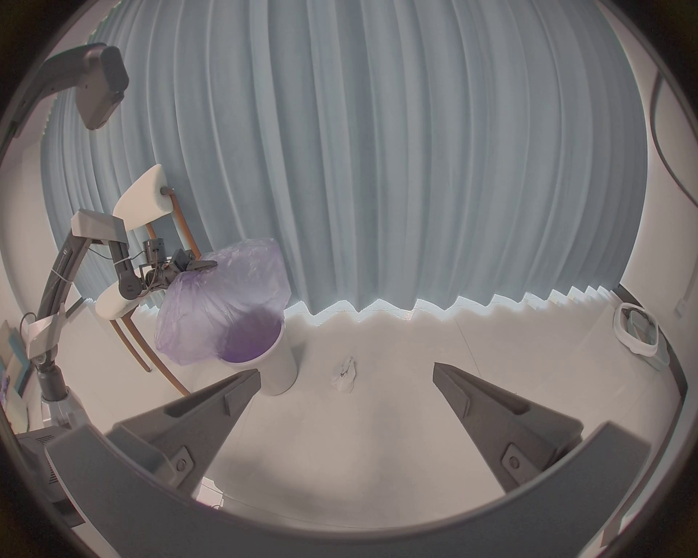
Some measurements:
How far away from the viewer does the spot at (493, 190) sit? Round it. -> approximately 0.55 meters
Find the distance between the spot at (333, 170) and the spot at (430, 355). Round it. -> approximately 0.75 meters
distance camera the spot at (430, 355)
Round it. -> approximately 0.64 meters
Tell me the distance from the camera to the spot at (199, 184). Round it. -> approximately 0.57 meters
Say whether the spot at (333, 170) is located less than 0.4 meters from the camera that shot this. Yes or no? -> no
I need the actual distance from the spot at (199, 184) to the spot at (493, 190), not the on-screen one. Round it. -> approximately 1.12 meters
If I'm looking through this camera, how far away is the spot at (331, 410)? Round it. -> approximately 0.52 meters
